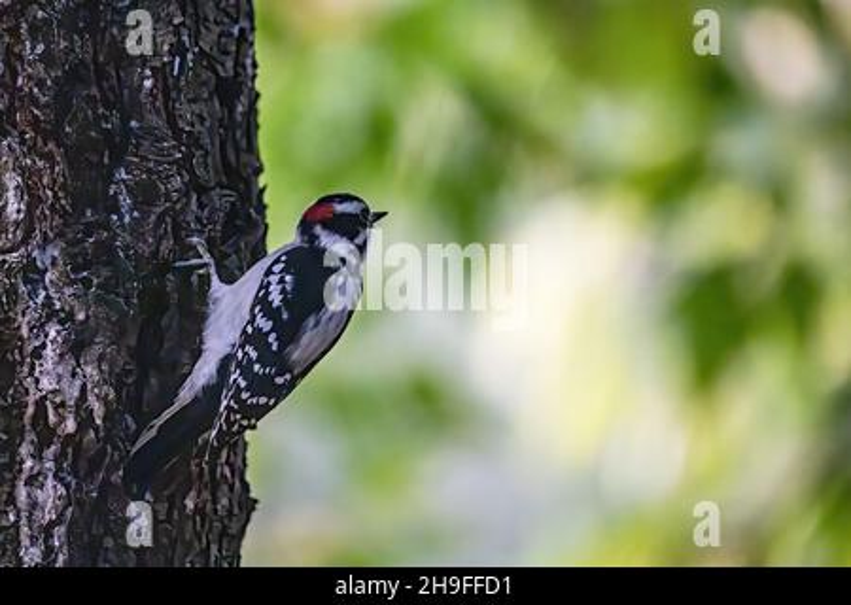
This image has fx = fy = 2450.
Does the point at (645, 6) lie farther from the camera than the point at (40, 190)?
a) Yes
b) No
a) Yes
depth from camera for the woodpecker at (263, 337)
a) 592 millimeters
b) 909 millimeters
b) 909 millimeters
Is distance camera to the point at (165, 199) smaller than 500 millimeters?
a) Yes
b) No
b) No
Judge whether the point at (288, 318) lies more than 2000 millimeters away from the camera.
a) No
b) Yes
a) No
